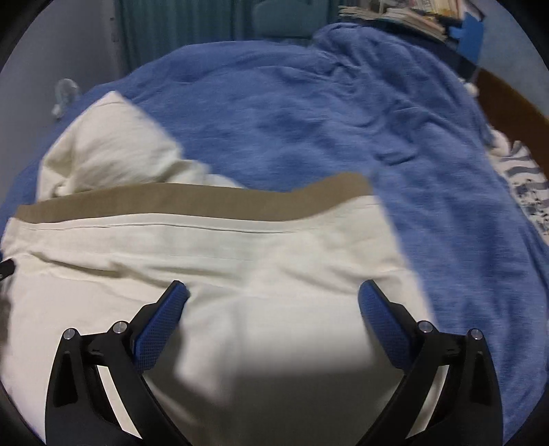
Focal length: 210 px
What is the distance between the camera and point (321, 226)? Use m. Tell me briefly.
It's 0.132 m away.

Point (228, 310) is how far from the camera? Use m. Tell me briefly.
Estimated at 0.103 m.

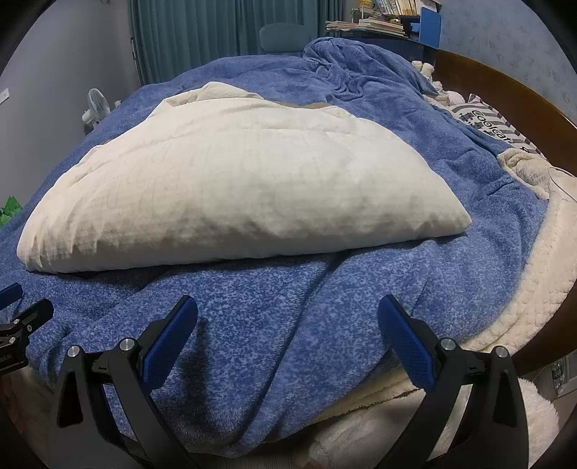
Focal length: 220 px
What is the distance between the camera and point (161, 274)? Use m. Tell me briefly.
It's 0.166 m away.

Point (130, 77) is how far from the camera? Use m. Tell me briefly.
Estimated at 1.563 m.

